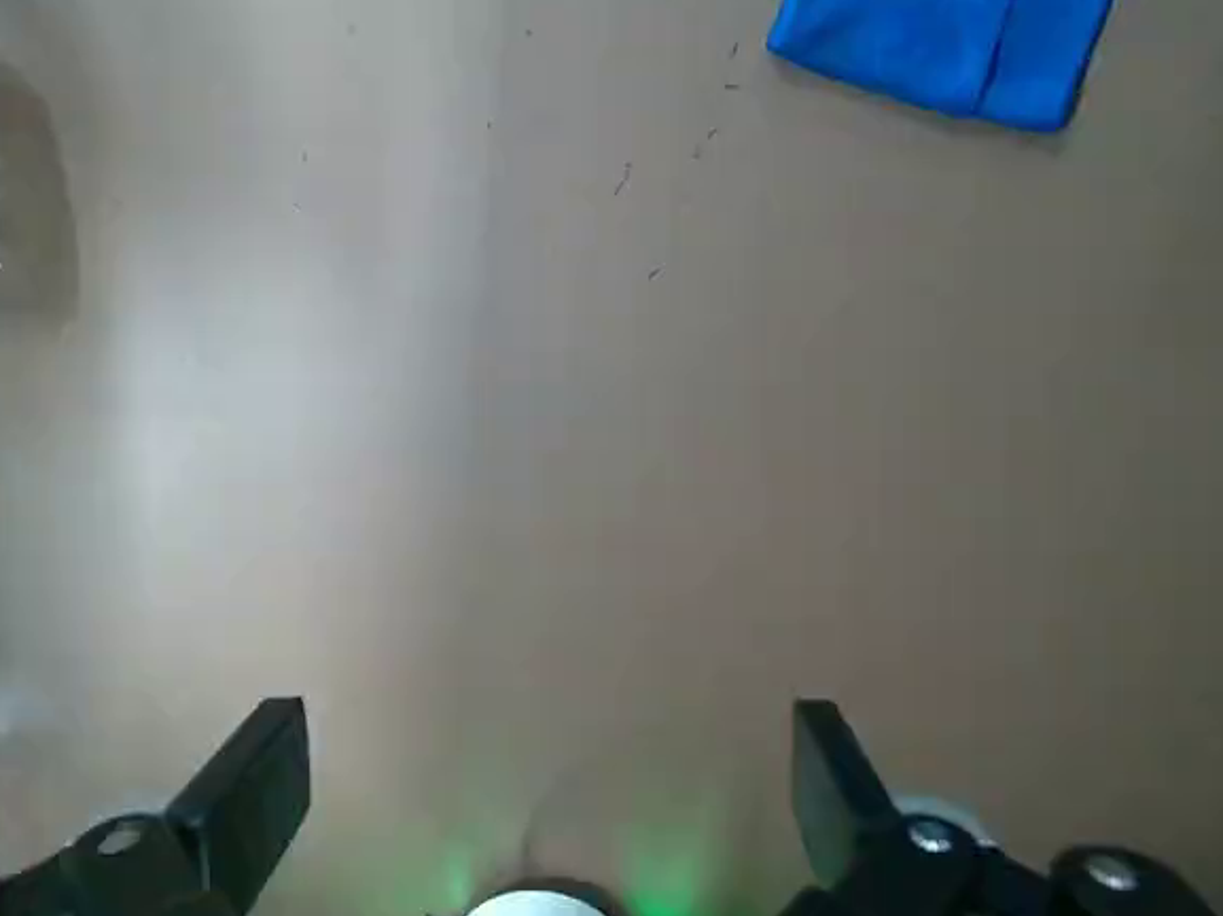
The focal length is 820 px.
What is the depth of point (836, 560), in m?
0.56
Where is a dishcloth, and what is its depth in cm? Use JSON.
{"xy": [959, 3], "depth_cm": 44.0}
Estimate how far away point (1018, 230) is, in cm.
48.5
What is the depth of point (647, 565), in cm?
56.7
